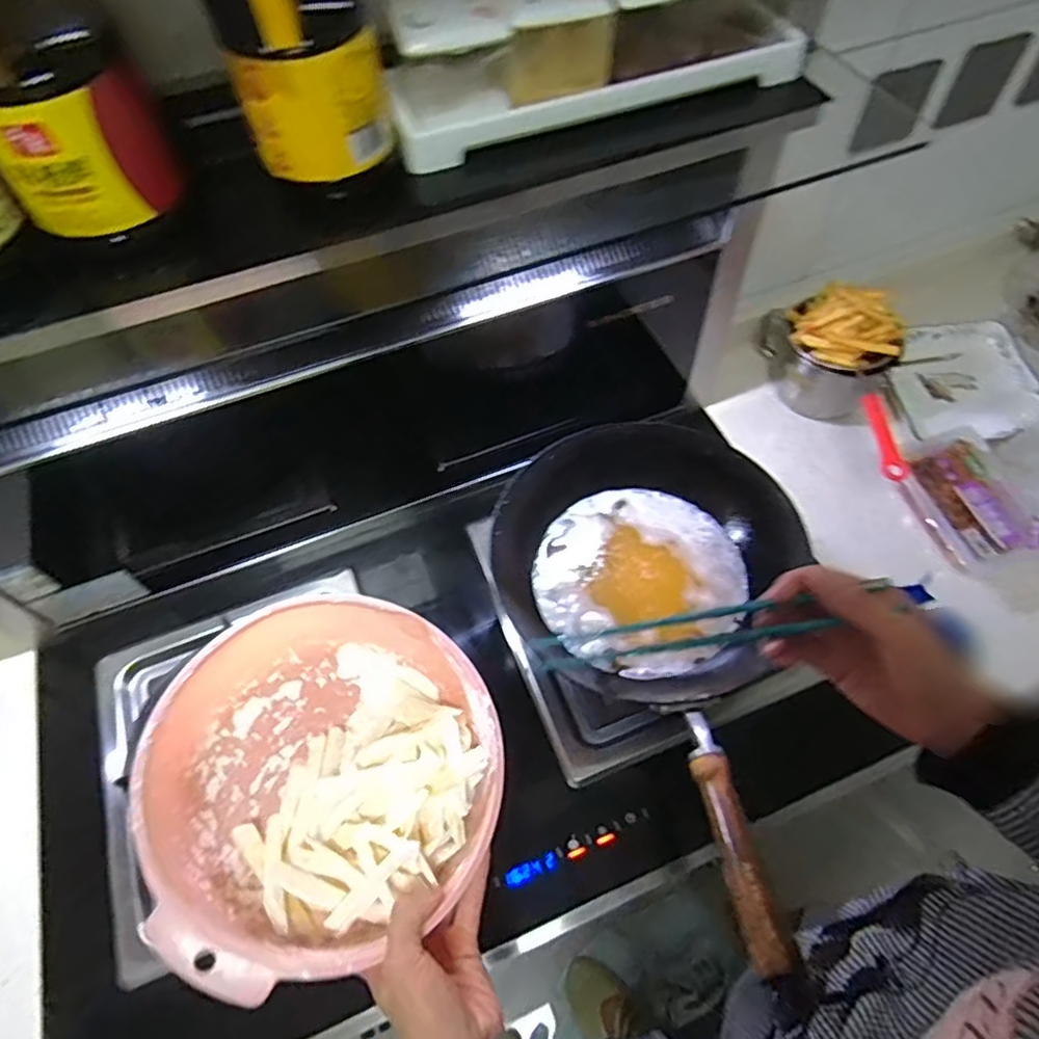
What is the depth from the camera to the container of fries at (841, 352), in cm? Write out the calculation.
Opposite edges: (758, 345), (905, 345)
Physical span across the line of sight: about 19.0 cm
Span in the image = 905 - 758 = 147 px
Focal length: about 660 px
Depth = focal length * physical span / span in the image = 660 * 19.0 / 147 = 85.3 cm
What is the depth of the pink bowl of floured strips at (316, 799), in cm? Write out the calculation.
Opposite edges: (316, 596), (316, 981)
Physical span across the line of sight: about 27.1 cm
Span in the image = 981 - 596 = 385 px
Depth = focal length * physical span / span in the image = 660 * 27.1 / 385 = 46.5 cm
